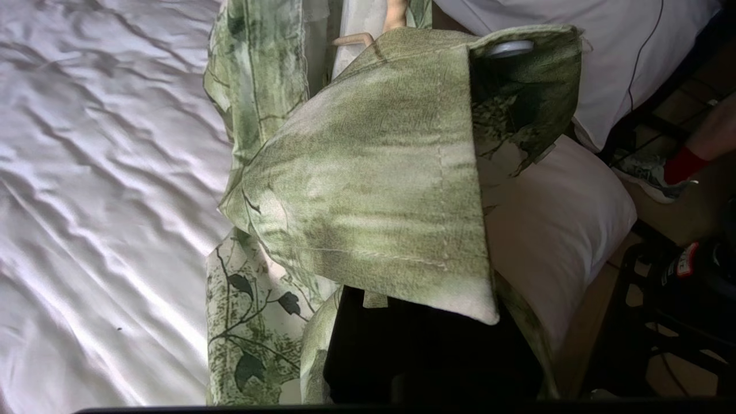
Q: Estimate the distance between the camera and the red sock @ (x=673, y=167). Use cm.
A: 113.3 cm.
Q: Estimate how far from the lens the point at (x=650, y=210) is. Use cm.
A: 118.2 cm.
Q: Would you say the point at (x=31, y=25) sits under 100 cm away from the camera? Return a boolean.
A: True
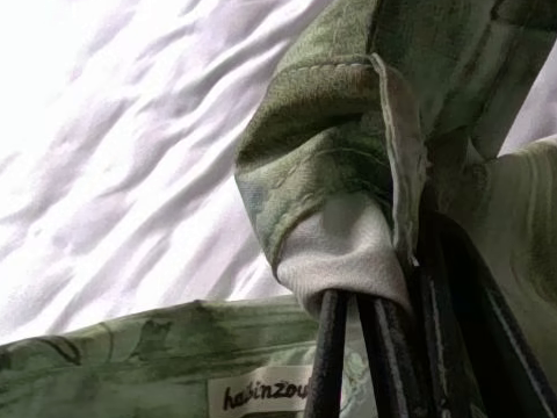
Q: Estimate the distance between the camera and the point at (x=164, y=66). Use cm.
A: 61.5 cm.
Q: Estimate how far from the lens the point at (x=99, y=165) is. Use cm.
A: 60.7 cm.
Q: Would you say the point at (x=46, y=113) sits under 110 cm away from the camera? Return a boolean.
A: True
